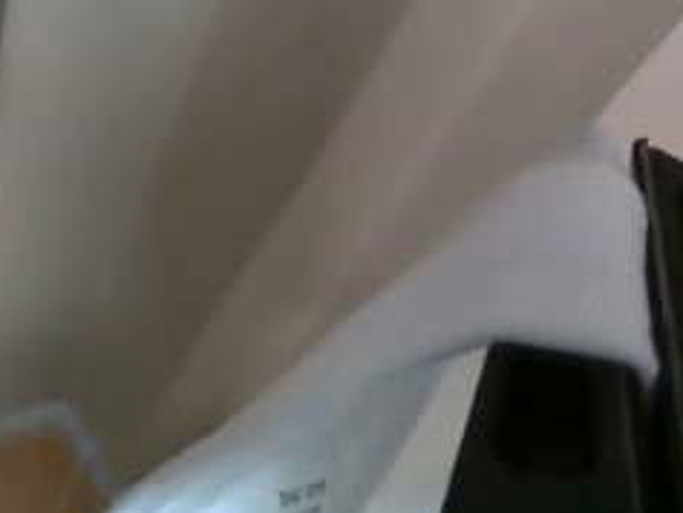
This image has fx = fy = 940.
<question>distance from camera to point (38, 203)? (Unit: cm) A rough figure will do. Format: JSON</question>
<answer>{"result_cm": 92}</answer>
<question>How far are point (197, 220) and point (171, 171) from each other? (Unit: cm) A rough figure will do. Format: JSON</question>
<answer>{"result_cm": 6}</answer>
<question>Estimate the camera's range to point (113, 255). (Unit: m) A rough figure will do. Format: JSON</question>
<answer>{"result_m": 1.00}</answer>
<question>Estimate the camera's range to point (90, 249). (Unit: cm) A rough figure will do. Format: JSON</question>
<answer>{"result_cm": 100}</answer>
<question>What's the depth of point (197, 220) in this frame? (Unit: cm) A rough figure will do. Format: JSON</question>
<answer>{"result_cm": 91}</answer>
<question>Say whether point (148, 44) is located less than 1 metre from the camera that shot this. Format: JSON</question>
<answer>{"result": true}</answer>
